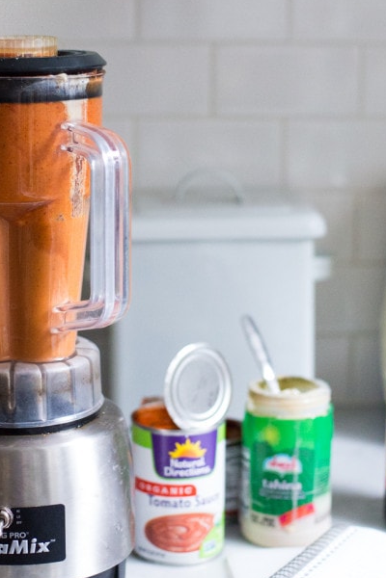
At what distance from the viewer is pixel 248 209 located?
113cm

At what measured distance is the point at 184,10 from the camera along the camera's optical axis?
120cm

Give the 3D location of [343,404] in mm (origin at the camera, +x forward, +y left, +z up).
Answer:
(1317, -174, -133)

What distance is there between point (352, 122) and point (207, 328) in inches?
12.1

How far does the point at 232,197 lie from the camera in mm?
1228

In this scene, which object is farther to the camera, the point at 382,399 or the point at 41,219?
the point at 382,399

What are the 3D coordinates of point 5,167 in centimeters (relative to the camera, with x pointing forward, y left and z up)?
(75, 13, 8)

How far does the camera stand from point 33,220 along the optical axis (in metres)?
0.78

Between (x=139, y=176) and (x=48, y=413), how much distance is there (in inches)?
19.5

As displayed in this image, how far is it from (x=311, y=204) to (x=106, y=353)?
0.91ft

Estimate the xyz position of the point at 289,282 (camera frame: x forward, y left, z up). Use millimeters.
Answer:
(1119, -95, 6)

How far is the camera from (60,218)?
79cm

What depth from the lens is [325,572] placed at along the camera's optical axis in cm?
88

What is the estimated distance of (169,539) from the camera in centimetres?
92

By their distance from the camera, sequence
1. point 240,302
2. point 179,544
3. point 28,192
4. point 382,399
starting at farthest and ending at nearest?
point 382,399, point 240,302, point 179,544, point 28,192

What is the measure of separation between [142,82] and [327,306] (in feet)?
1.10

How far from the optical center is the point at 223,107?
123cm

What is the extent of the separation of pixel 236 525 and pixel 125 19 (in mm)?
544

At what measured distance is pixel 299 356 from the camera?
3.74 feet

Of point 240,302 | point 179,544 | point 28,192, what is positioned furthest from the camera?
point 240,302

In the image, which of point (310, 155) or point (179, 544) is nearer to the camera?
point (179, 544)

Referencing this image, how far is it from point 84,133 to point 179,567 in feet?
1.25

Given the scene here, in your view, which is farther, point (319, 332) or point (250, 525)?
point (319, 332)
